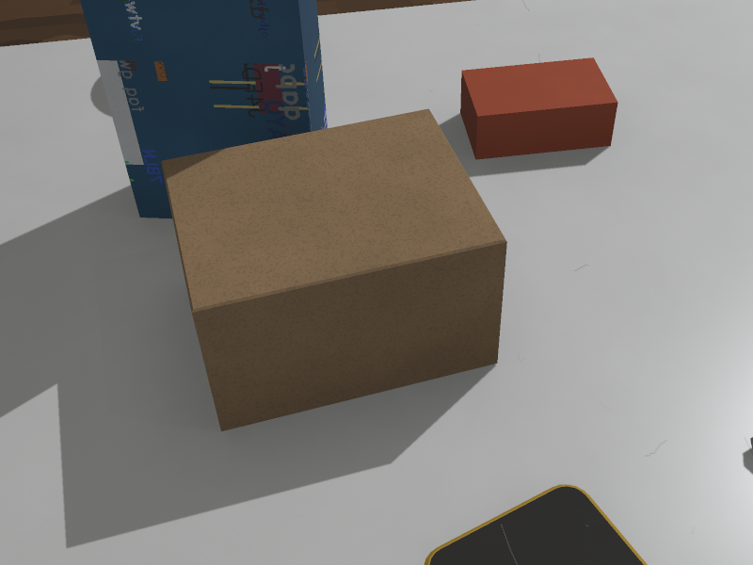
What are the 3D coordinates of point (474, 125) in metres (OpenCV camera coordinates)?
(0.051, -0.081, 0.489)

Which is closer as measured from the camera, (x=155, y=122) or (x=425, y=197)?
(x=425, y=197)

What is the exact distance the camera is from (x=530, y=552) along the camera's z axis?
0.324m

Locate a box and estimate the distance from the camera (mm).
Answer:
(335, 265), 341 mm

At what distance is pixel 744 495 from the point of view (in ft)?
1.136

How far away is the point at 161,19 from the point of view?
39.3cm

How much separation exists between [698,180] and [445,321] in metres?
0.188

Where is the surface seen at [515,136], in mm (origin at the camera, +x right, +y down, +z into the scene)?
(72, -76, 490)

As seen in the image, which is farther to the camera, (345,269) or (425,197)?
(425,197)

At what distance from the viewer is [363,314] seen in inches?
13.86

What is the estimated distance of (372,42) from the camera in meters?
0.587

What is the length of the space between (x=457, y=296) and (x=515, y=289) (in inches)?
2.92

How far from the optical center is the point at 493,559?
322 millimetres

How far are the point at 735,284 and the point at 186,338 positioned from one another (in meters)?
0.246

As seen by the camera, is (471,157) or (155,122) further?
(471,157)

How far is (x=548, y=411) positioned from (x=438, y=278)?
0.075m

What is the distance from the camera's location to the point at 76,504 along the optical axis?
13.94 inches

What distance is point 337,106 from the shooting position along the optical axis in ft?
1.764
